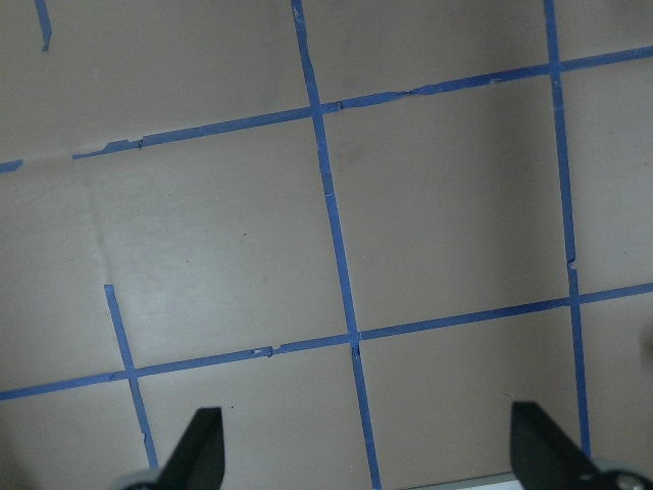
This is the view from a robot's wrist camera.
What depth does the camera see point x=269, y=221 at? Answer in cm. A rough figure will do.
Depth: 49 centimeters.

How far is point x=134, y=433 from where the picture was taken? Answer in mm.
About 528 millimeters from the camera.

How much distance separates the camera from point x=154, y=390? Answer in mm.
Estimated at 519 millimeters.

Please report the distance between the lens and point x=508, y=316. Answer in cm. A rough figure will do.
Maybe 51 centimeters.

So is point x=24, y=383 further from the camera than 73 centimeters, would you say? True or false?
false

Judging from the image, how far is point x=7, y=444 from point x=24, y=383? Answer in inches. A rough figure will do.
Looks like 3 inches.

